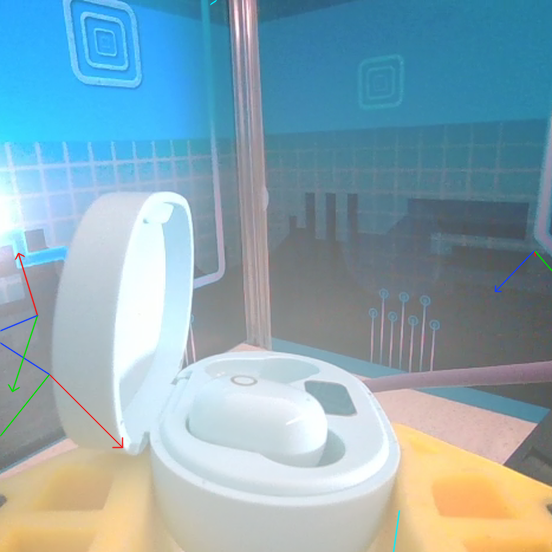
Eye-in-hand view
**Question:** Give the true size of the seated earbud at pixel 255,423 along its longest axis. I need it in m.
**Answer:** 0.023 m.

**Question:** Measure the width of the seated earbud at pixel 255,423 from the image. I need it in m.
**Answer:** 0.012 m.

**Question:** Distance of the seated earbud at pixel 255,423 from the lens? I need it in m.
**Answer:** 0.072 m.

